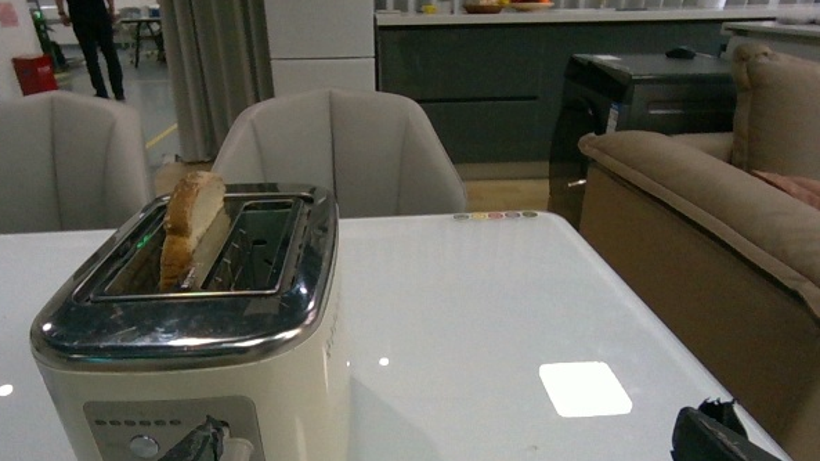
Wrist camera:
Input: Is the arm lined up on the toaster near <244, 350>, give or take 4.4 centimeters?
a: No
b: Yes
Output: a
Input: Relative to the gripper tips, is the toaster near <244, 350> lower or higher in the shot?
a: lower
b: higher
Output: b
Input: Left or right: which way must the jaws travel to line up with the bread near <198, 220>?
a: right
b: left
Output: b
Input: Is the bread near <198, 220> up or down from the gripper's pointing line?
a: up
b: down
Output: b
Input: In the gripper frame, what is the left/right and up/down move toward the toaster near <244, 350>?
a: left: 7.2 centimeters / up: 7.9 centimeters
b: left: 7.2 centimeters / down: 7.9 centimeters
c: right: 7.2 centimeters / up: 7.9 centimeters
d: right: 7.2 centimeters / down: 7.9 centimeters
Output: b
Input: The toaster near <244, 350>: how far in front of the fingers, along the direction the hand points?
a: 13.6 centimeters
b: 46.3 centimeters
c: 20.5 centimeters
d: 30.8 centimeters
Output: a
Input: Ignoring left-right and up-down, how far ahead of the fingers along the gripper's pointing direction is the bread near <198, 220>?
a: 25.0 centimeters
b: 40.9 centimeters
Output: a
